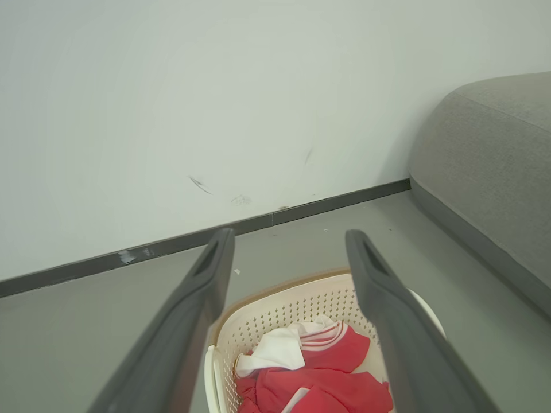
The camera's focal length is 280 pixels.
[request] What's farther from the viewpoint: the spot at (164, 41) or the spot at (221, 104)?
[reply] The spot at (221, 104) is farther.
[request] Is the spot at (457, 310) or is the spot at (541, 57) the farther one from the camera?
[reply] That would be the spot at (541, 57).
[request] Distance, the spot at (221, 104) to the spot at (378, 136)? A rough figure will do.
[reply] It's about 15 inches.
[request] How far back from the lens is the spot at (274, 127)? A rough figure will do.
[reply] 23 inches, roughly.
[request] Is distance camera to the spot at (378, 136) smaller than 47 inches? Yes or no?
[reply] Yes
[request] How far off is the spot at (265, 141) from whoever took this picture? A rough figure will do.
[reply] Its depth is about 23 inches.
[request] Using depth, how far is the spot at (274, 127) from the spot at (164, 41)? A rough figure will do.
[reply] About 9 inches, straight-line.
